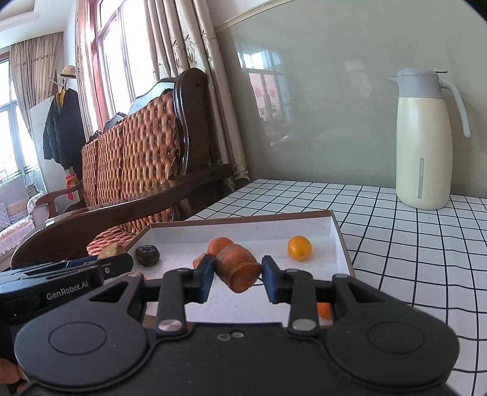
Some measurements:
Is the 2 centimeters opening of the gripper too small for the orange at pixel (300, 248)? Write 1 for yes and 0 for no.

1

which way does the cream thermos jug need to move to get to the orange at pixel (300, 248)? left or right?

Left

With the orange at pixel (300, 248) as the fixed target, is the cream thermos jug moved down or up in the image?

Down

